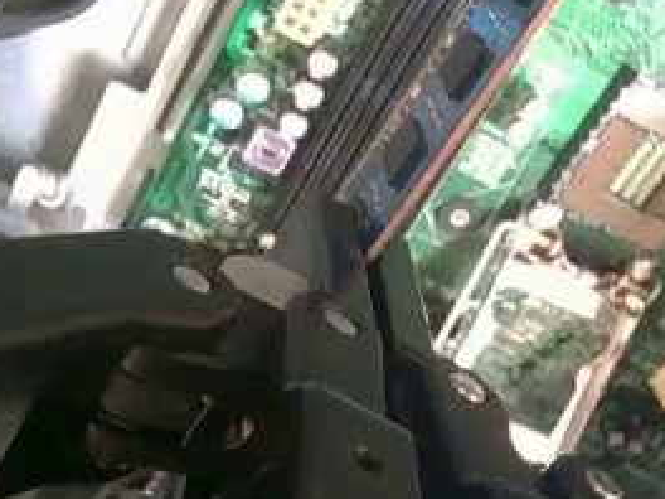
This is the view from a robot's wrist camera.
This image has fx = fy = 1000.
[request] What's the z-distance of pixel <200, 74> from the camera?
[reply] 10.3 inches
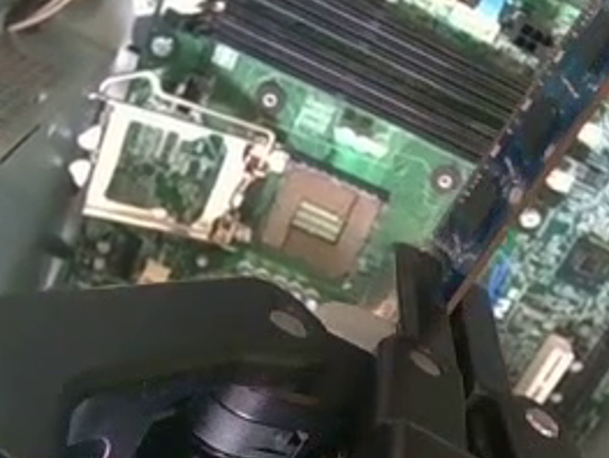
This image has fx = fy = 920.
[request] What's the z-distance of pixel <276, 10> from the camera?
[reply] 13.3 inches
